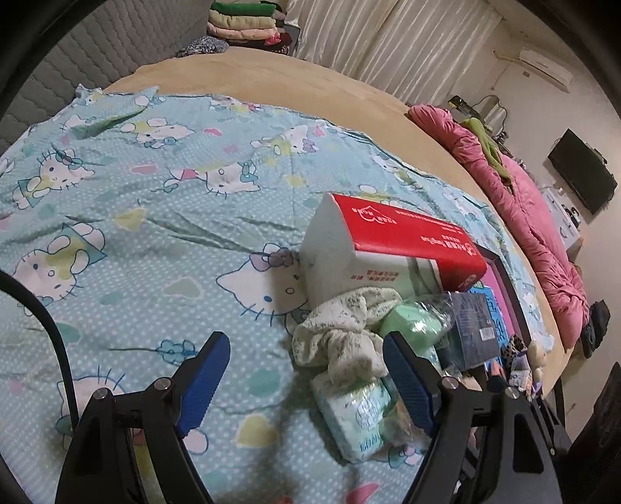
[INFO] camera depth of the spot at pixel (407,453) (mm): 152
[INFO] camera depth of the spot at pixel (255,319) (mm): 178
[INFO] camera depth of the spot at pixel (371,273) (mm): 160
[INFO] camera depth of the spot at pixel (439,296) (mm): 186
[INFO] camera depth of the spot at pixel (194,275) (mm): 180
